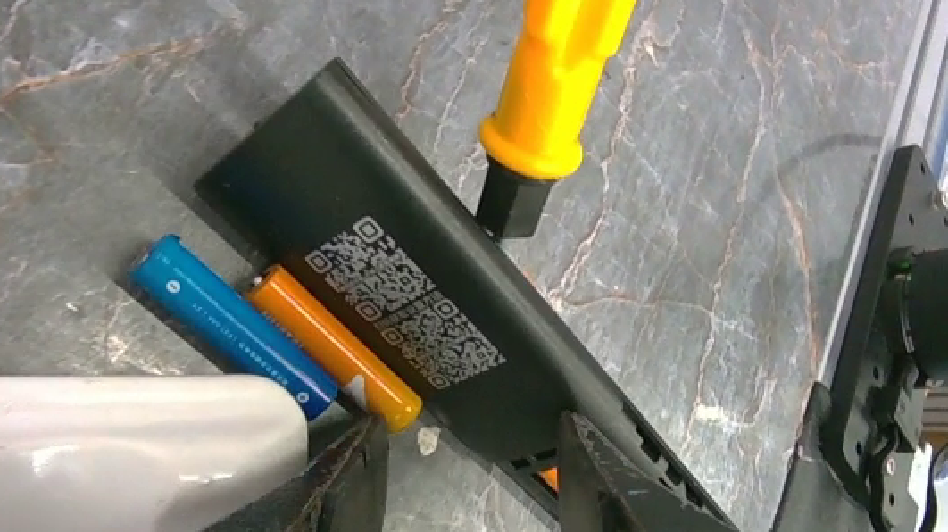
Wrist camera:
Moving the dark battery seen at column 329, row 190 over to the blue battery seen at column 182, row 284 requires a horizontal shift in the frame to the left.
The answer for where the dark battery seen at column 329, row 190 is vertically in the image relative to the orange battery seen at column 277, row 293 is up.
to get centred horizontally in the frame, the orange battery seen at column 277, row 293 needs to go right.
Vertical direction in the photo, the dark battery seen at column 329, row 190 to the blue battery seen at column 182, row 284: down.
